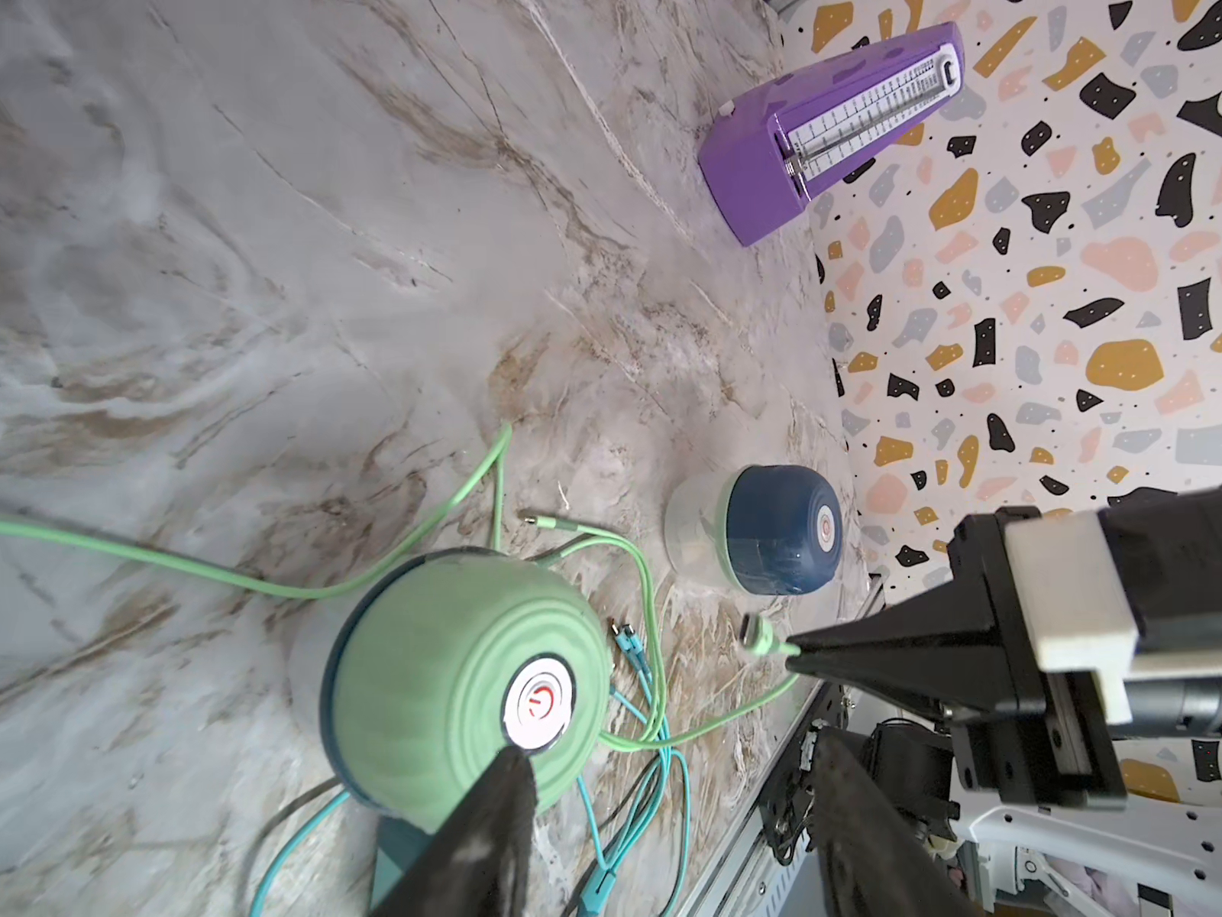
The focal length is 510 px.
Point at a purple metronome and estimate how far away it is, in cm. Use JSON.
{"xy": [808, 125], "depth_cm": 42.2}
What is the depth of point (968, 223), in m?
0.597
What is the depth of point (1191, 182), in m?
0.493
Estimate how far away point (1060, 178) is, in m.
0.542
